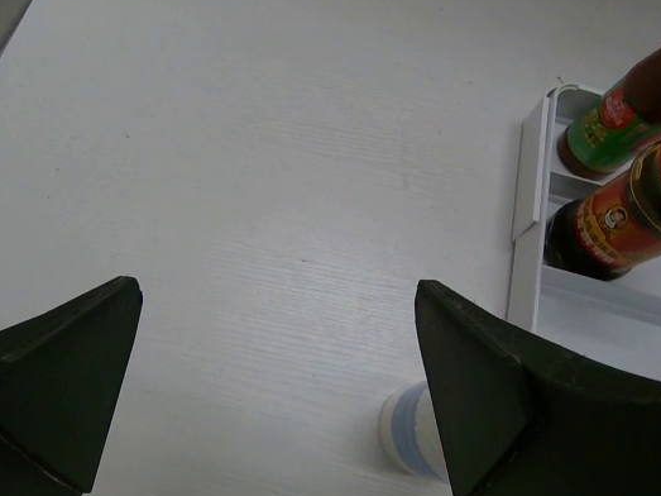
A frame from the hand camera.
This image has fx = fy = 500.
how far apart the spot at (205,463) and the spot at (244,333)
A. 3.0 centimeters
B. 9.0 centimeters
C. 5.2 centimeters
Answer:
B
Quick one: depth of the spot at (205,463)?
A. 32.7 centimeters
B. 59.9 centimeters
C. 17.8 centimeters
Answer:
A
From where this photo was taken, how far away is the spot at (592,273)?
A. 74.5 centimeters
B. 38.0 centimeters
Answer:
B
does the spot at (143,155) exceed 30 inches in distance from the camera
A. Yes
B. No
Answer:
B
